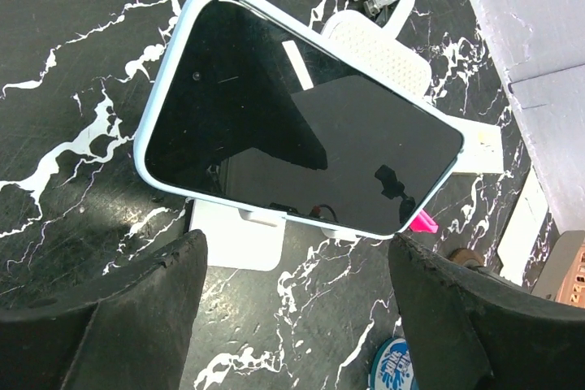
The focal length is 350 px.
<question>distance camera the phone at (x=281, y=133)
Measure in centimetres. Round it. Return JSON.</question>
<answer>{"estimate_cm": 14}</answer>
